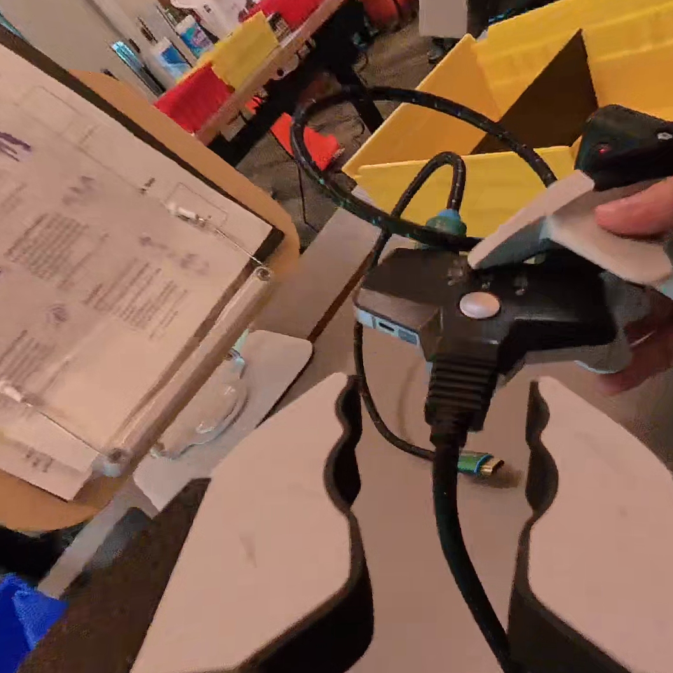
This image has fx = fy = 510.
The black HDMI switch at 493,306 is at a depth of 182 mm.
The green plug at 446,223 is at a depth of 229 mm.
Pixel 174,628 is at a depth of 66 mm.
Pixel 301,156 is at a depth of 254 mm.
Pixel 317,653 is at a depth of 64 mm.
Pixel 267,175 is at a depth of 4520 mm.
